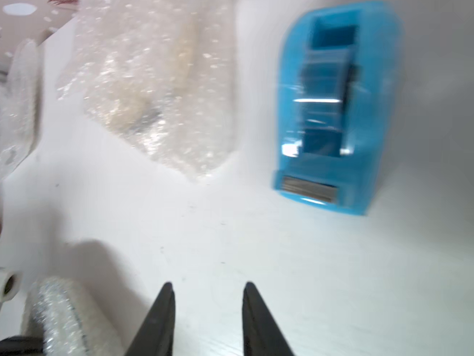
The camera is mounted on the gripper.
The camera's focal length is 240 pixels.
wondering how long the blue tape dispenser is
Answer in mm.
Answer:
I'd say 93 millimeters.
